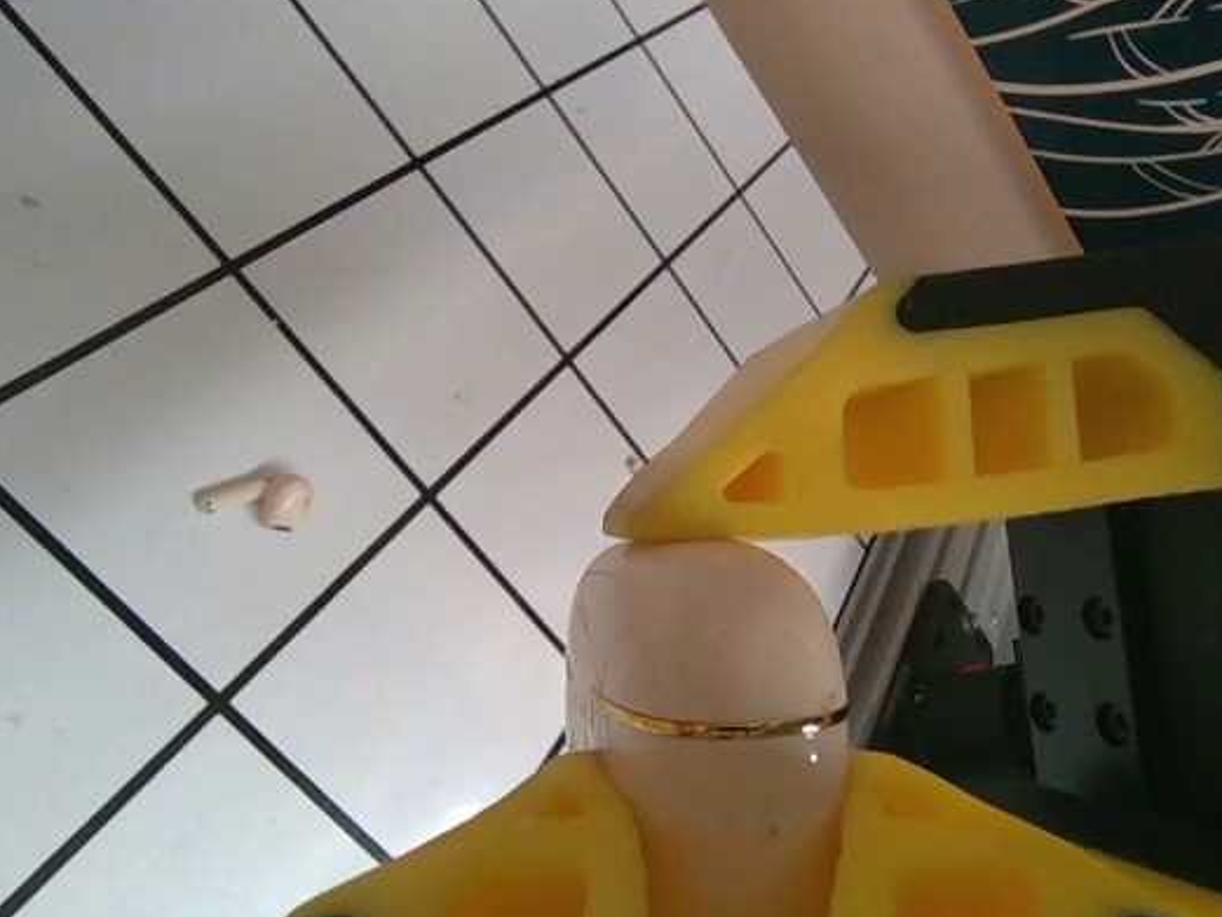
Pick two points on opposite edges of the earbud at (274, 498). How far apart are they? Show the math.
Actual size ≈ 2.8 cm
Edge pixels: (215, 484), (308, 507)
Size in the image = √((308 - 215)² + (507 - 484)²) = 96 px
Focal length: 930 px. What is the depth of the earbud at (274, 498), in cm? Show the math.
Distance = focal length × actual size / size in the image = 930 × 2.8 / 96 = 27.1 cm
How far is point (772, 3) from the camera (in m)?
0.626
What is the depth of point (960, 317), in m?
0.094
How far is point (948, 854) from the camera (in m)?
0.070
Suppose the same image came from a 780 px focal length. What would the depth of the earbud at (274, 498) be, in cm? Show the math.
Distance = focal length × actual size / size in the image = 780 × 2.8 / 96 = 22.8 cm
